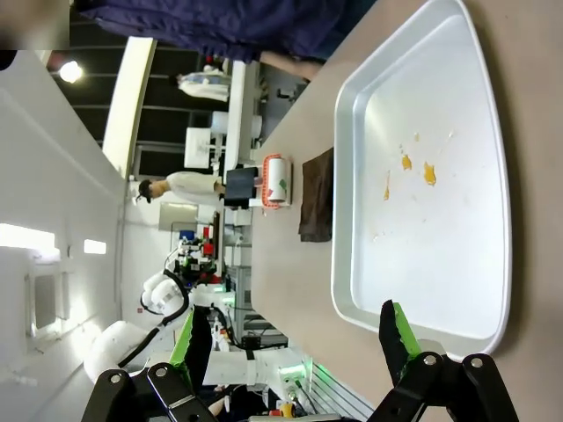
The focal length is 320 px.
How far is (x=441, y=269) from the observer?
290mm

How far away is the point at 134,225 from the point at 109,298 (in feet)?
5.226

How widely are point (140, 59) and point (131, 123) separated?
1.424 meters

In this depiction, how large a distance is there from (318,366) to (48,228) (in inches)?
123.35

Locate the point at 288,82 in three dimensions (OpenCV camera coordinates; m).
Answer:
(0.063, -1.204, 2.691)

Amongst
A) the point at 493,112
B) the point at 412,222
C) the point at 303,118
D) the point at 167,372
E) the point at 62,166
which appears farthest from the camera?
the point at 62,166

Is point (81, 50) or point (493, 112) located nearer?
point (493, 112)

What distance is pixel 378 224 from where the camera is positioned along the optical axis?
0.409 m

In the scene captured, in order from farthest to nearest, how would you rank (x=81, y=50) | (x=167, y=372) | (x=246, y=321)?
(x=81, y=50)
(x=246, y=321)
(x=167, y=372)

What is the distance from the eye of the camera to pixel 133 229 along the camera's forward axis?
5.749 metres

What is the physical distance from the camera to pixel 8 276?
1893mm

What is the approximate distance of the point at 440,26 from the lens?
286 mm

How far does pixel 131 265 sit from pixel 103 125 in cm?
278.0

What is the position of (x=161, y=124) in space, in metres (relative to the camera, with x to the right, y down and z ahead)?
(-2.482, -1.930, 6.167)

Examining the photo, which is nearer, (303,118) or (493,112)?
(493,112)

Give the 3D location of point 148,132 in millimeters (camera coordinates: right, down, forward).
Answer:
(-2744, -1758, 6097)

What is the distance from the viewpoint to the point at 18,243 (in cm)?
209.0

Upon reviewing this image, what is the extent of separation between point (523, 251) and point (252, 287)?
1.039 m

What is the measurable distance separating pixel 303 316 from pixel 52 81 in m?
3.273

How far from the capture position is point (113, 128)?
552.3cm

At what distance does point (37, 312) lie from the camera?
233.9cm

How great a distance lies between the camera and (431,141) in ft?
1.032

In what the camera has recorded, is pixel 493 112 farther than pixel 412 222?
No
